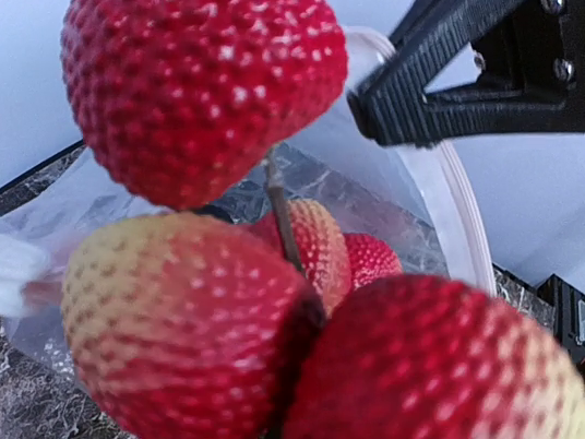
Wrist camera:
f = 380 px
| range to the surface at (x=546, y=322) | 44cm |
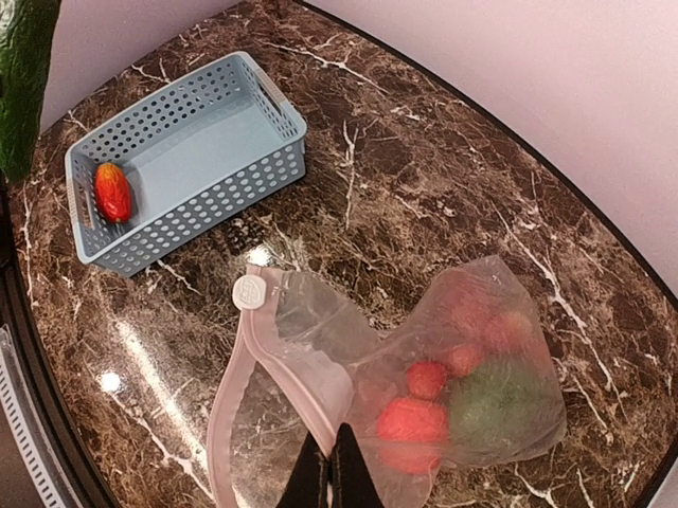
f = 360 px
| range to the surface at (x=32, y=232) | 46cm |
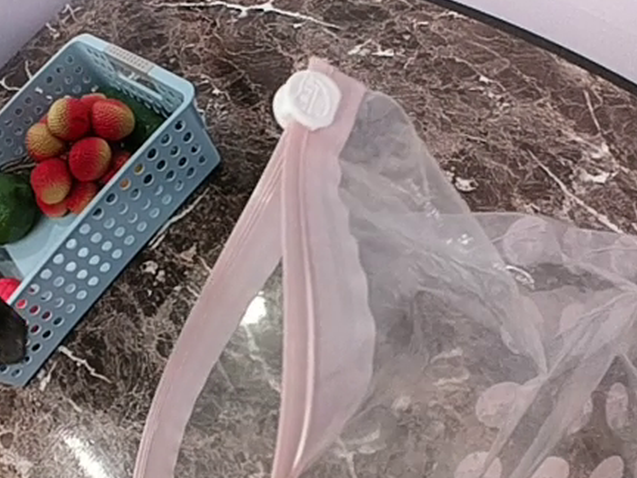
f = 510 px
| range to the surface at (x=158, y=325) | 37cm |
